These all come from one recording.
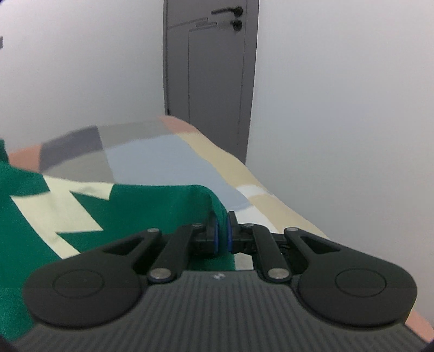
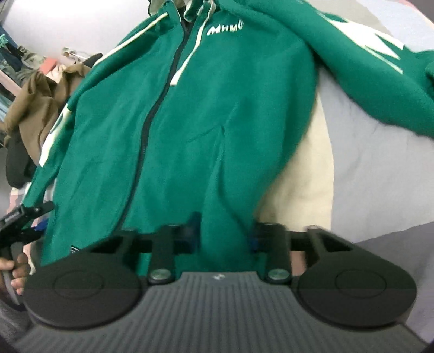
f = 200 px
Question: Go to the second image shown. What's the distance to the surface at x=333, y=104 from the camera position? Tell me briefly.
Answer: Approximately 0.169 meters.

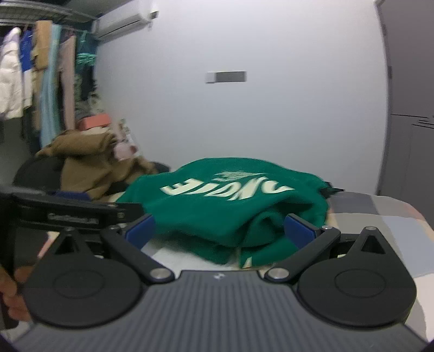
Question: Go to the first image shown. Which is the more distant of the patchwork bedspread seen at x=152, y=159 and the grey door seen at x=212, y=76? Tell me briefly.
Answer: That's the grey door.

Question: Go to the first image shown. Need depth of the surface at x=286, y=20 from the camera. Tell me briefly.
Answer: Somewhere near 0.514 meters.

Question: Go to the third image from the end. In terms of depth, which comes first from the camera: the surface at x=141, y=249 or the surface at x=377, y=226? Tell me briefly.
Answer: The surface at x=141, y=249, by the look of it.

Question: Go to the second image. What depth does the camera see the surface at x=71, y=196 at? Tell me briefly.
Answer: Looks like 0.271 meters.

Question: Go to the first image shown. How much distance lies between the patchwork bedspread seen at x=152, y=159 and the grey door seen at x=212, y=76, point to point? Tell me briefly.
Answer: ~0.772 meters

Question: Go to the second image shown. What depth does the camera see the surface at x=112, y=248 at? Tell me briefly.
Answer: I'd estimate 0.072 meters.

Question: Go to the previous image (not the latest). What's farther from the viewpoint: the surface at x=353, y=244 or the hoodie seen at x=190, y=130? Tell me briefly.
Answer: The hoodie seen at x=190, y=130 is more distant.

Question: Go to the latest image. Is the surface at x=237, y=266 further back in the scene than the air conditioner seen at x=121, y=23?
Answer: No.

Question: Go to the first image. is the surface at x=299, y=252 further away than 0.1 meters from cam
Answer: No.

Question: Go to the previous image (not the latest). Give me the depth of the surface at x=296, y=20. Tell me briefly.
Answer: It's 0.175 meters away.

